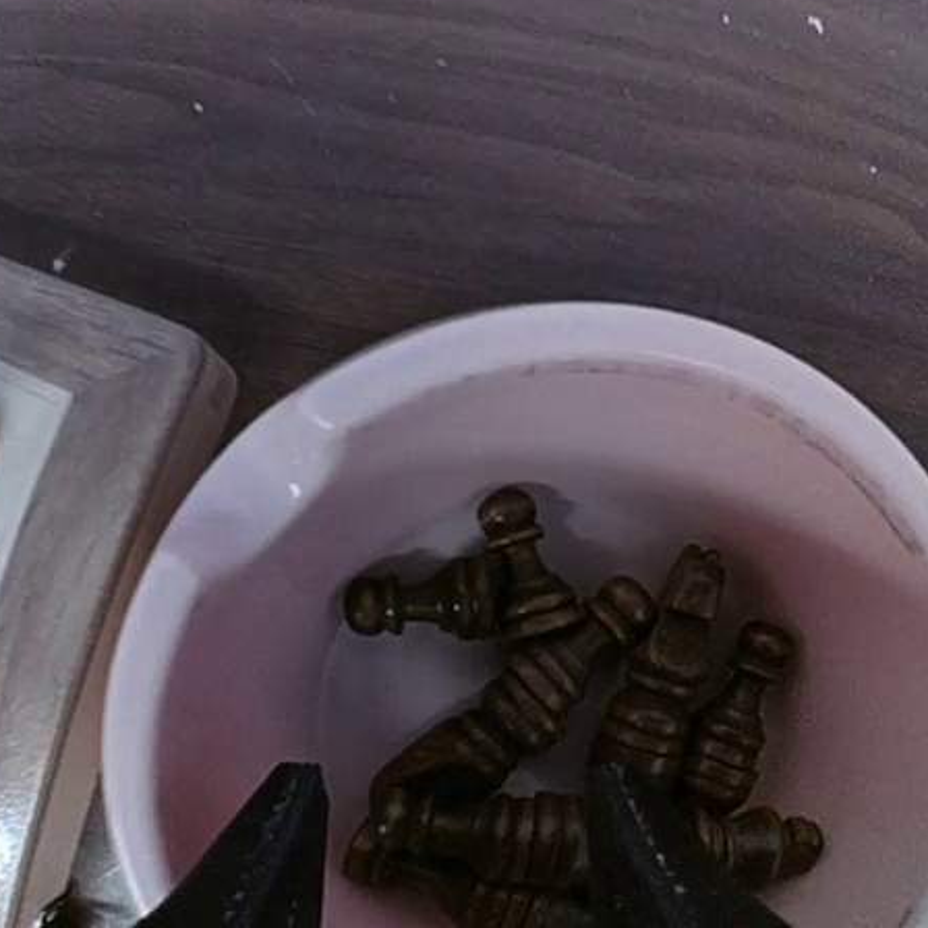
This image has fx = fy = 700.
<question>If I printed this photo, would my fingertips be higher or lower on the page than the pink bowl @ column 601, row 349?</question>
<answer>The fingertips are lower in the photo.</answer>
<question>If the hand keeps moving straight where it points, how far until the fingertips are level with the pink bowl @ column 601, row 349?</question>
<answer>About 28 mm, forward only.</answer>
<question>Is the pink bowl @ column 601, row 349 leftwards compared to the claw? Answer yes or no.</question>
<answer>no</answer>
